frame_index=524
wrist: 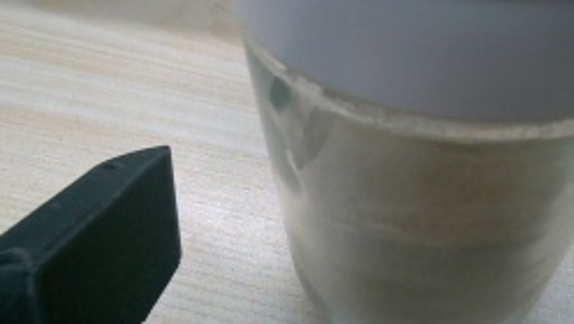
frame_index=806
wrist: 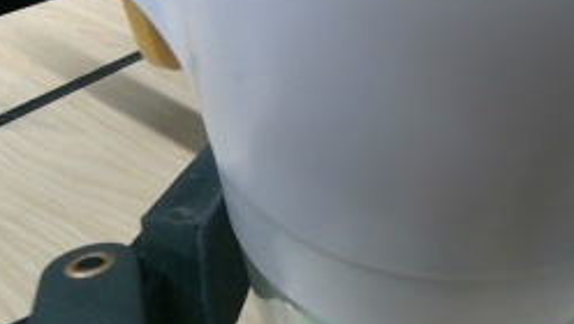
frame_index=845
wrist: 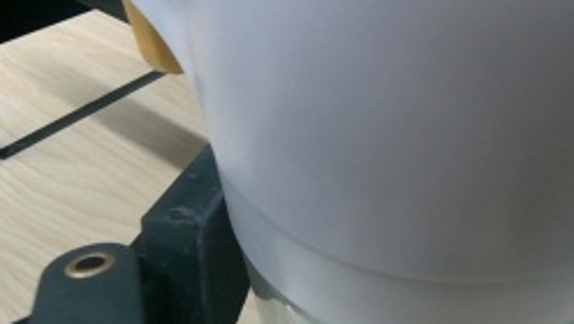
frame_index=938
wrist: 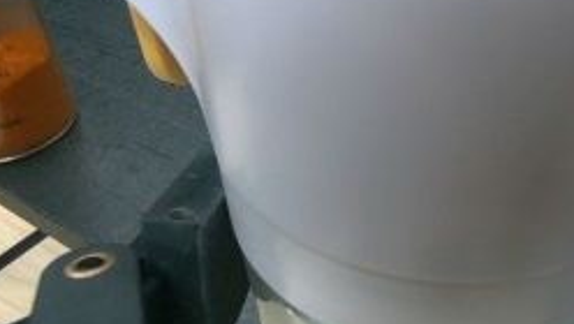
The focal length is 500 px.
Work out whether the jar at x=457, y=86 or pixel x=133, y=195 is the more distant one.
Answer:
Pixel x=133, y=195.
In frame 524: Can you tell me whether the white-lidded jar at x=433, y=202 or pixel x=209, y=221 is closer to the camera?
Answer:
The white-lidded jar at x=433, y=202.
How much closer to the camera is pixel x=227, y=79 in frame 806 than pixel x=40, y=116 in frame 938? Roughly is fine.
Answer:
17 centimeters.
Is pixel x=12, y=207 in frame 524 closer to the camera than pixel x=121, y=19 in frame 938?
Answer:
Yes.
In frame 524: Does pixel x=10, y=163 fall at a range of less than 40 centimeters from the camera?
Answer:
Yes.
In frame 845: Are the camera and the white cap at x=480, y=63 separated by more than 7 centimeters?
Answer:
No.
